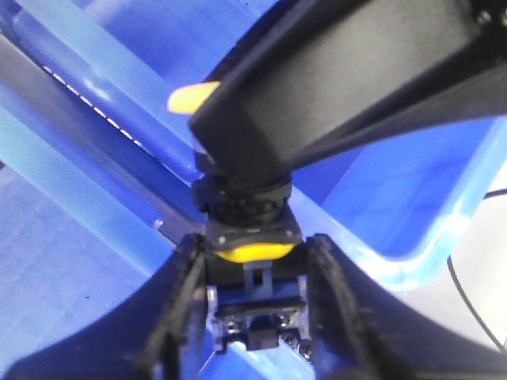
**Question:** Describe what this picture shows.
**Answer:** A close-up of a black gripper and a shiny dark object with yellow-orange bits, above blue plastic trays or bins on a pale surface.

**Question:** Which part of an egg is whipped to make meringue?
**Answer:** The egg white

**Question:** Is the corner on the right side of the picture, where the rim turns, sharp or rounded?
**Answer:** It is rounded.

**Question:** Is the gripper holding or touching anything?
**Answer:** It seems to be touching a shiny black object, though it's hard to tell where the gripper ends and the object begins.

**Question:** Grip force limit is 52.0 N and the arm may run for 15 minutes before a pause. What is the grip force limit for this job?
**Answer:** The grip force limit is 52.0 N.

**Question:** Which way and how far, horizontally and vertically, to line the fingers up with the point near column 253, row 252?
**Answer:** Right by 0.0 in; up by 0.5 in.

